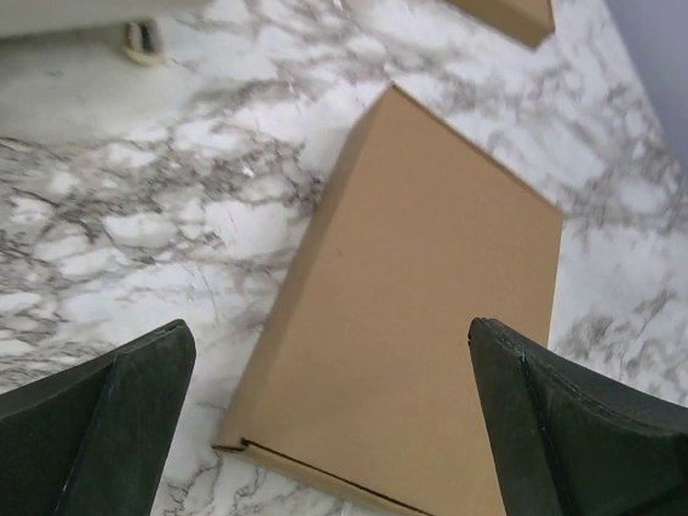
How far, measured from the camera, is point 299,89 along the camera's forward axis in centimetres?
37.8

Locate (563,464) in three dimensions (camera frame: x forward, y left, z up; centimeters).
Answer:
(8.5, -4.0, -3.8)

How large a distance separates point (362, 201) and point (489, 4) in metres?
0.36

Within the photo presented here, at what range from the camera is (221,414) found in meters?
0.27

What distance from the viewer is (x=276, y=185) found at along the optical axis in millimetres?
340

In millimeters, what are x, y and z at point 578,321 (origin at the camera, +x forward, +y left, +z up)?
(451, -227, -62)

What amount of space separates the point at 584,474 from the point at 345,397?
17.7 cm

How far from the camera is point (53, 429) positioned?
80mm

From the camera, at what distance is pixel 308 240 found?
0.30 metres

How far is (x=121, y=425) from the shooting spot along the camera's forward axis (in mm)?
102

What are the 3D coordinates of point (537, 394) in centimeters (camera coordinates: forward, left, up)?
(9.7, -4.0, -2.8)

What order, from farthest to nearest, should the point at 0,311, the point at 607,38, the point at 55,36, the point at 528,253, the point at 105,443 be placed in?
the point at 607,38
the point at 528,253
the point at 55,36
the point at 0,311
the point at 105,443

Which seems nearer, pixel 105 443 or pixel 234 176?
pixel 105 443

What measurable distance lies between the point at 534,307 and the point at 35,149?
0.33m

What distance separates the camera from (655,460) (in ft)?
0.19

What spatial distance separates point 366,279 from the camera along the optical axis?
0.28m

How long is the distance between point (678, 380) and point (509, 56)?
40.7 centimetres

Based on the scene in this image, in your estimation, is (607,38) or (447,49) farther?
(607,38)

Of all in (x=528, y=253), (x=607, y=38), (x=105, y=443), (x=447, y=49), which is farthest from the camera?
(x=607, y=38)

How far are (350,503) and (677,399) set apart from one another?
40.5cm

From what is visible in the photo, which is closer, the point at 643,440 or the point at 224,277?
the point at 643,440

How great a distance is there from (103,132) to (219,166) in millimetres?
72

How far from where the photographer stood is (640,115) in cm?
65.4
